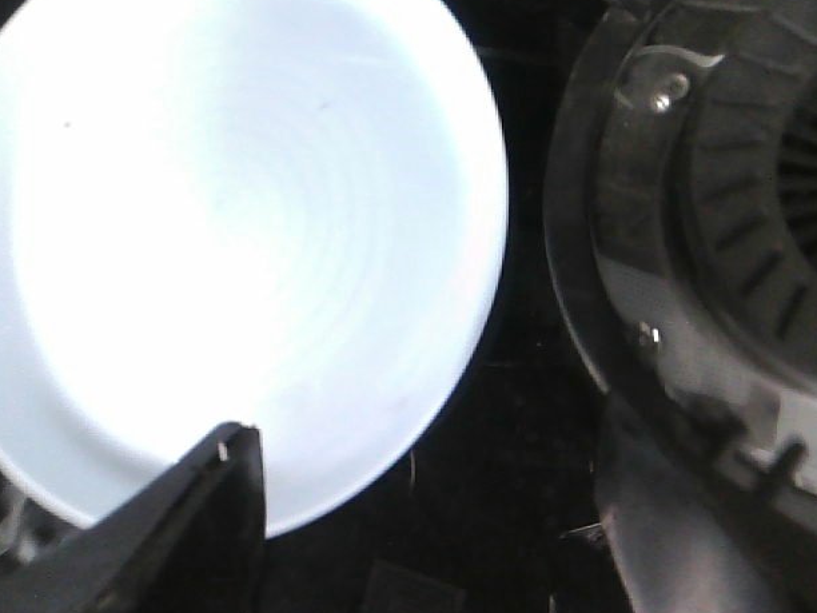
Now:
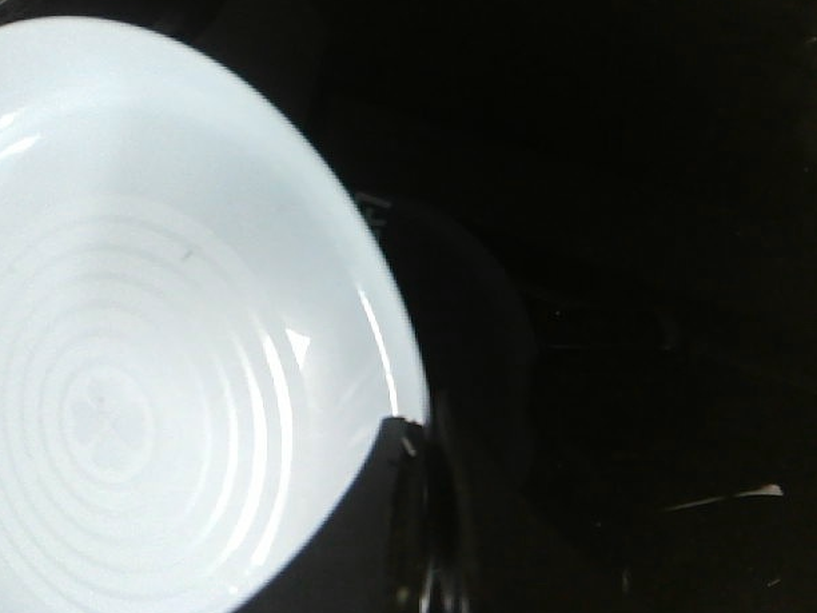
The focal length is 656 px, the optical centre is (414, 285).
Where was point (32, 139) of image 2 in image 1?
out of view
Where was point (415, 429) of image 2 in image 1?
on the gripper
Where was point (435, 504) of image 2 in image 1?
on the gripper
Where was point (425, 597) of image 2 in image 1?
on the gripper
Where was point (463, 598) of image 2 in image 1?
on the gripper
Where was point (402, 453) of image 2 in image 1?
on the gripper
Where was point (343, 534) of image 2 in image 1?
on the gripper
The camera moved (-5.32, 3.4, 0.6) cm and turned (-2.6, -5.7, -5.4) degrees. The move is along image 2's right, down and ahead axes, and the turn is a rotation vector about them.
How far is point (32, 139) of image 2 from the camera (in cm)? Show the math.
In image 1: out of view, so can't triangulate
Depth ≈ 15.7 cm
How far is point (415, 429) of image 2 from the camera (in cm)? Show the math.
In image 1: it moves with the camera, so can't triangulate
Depth ≈ 10.5 cm
